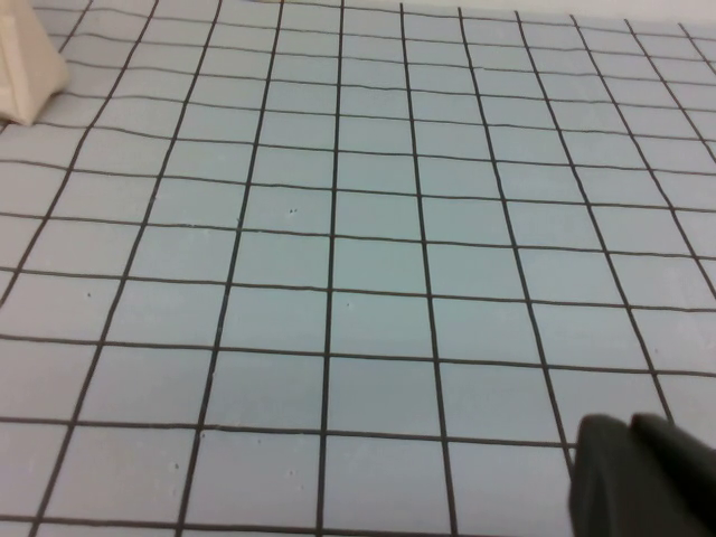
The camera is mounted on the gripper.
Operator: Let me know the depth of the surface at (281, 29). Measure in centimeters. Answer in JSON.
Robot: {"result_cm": 52.7}
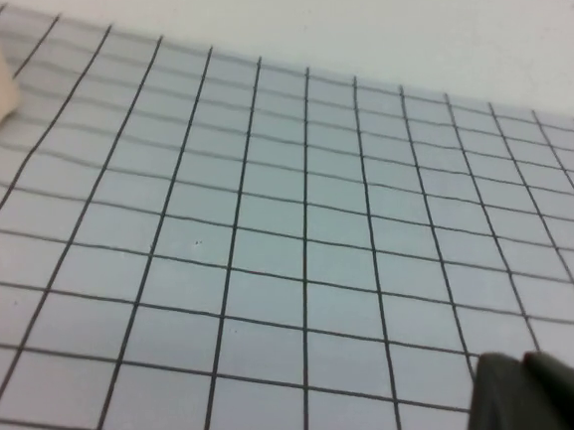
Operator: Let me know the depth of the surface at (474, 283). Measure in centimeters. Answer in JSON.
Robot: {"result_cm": 44.9}
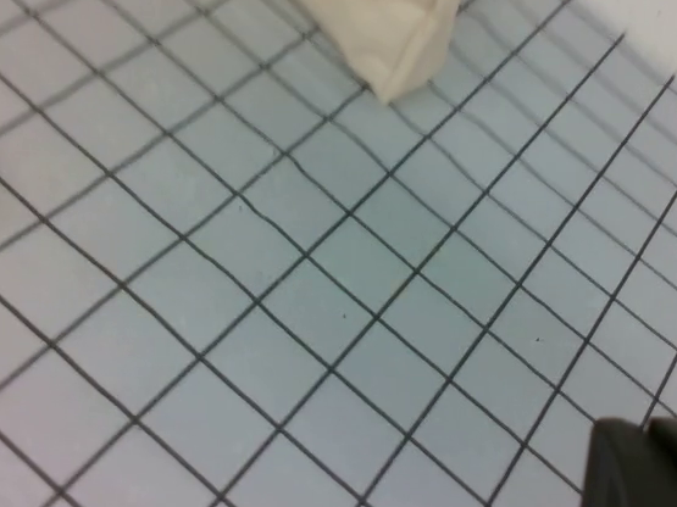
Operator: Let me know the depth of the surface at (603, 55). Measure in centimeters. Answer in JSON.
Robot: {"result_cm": 58.2}
